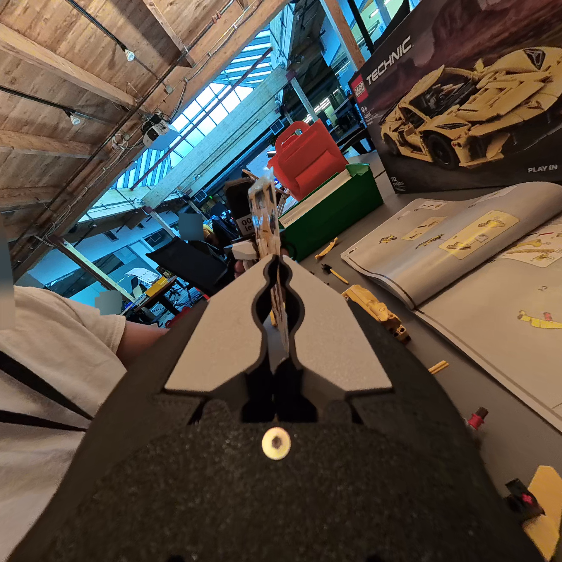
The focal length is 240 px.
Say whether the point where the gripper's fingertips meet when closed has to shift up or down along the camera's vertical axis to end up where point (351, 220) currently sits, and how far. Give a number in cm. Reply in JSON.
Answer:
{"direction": "up", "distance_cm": 14.1}

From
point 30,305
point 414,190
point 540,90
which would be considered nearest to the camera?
point 540,90

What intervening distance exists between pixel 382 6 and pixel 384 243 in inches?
285.91

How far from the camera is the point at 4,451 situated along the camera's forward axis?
240 mm

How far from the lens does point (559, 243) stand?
22.0 cm

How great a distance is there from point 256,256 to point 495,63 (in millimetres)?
348

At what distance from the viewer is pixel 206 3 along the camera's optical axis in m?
3.67

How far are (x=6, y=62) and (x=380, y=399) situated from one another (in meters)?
4.43

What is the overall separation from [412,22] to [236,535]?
508 millimetres

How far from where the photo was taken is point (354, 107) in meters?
3.73

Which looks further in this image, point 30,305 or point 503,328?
point 30,305

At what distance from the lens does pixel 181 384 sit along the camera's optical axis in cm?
6.5

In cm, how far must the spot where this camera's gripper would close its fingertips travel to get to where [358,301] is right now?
17.2

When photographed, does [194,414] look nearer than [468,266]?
Yes

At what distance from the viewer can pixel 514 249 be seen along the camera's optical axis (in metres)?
0.25

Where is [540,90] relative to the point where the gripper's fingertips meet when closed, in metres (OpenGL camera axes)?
(0.275, 0.186, -0.097)

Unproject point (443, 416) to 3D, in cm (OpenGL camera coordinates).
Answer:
(4.0, -3.3, -5.8)

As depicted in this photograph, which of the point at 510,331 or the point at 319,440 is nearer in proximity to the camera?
the point at 319,440

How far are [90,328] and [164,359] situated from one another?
43.3 centimetres

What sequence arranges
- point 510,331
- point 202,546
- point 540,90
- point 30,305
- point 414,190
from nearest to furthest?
point 202,546
point 510,331
point 540,90
point 30,305
point 414,190

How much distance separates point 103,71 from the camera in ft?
11.19

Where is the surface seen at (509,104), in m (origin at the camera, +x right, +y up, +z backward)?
(0.270, 0.209, -0.278)

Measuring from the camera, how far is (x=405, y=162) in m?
0.48

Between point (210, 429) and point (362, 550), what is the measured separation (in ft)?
0.11

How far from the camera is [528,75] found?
0.821 ft

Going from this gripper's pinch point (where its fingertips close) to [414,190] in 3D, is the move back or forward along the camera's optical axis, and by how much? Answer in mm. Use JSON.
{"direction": "forward", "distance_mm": 361}

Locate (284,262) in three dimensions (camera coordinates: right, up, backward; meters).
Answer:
(0.002, 0.009, -0.122)
